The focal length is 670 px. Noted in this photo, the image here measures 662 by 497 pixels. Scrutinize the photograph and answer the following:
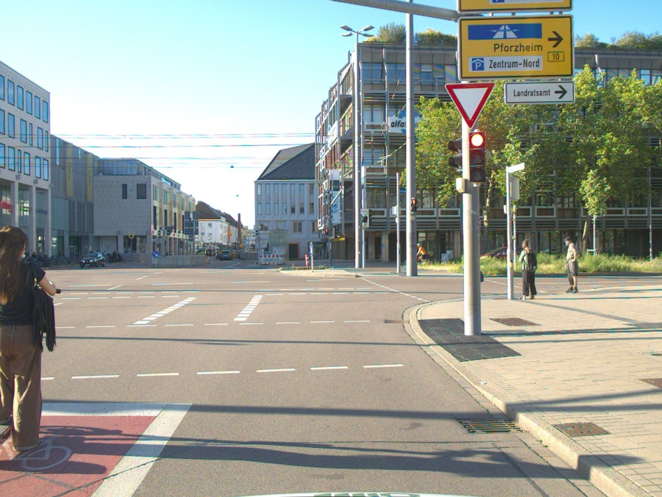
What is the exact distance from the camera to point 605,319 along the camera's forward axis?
12.9 m

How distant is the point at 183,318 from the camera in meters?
13.9

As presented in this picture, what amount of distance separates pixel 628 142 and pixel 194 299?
4934 centimetres

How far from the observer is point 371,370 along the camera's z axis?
27.2 ft

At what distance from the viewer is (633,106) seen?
61374mm

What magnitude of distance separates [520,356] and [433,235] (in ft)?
222

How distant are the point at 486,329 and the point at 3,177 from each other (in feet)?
236

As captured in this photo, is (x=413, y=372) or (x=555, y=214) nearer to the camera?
(x=413, y=372)

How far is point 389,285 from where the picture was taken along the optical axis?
77.9 ft

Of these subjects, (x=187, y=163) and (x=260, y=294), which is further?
(x=187, y=163)

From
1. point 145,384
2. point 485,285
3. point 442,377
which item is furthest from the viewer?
point 485,285

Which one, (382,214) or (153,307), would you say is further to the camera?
(382,214)

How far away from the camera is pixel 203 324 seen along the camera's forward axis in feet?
41.8

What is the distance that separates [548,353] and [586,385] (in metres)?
1.91

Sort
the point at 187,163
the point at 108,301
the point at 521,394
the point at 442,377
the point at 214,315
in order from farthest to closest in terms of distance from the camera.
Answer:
the point at 187,163
the point at 108,301
the point at 214,315
the point at 442,377
the point at 521,394

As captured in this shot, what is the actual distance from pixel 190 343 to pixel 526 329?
18.7 ft

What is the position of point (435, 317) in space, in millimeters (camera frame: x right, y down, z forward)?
(2176, 1374, 13921)

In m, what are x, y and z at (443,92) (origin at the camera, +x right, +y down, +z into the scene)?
(1.89, -2.50, 11.24)

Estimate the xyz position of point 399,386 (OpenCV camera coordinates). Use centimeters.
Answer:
(75, 143, 732)

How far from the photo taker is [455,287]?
23.7m

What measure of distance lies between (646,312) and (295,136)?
904 inches

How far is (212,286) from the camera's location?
78.4ft

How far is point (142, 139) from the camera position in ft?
109
